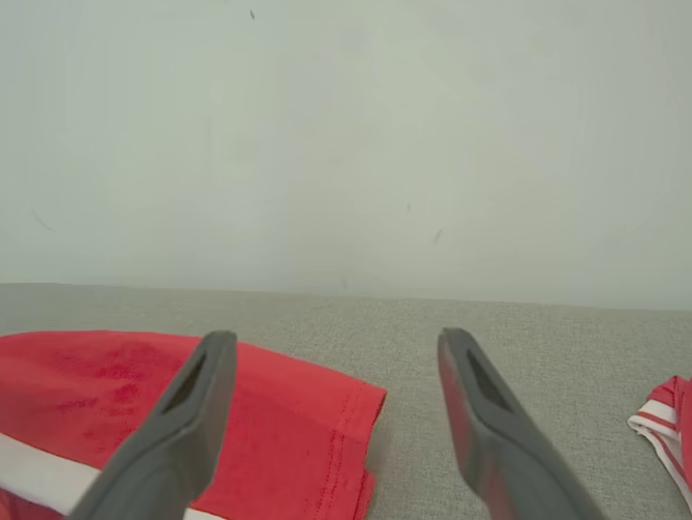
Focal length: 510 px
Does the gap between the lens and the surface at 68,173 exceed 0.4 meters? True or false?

true

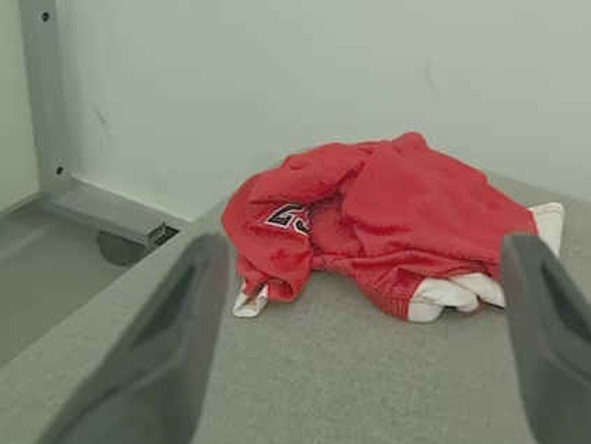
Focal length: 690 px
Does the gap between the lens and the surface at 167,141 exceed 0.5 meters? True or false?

true

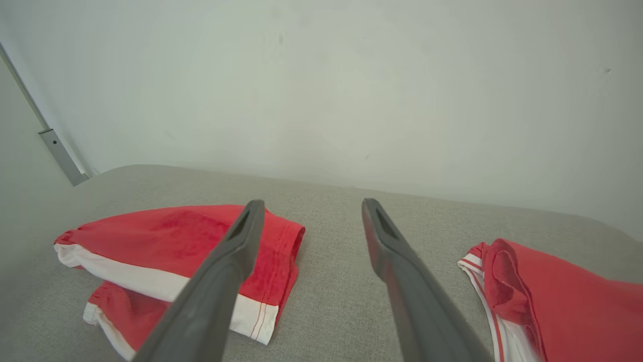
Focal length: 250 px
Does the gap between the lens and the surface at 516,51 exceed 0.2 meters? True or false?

true

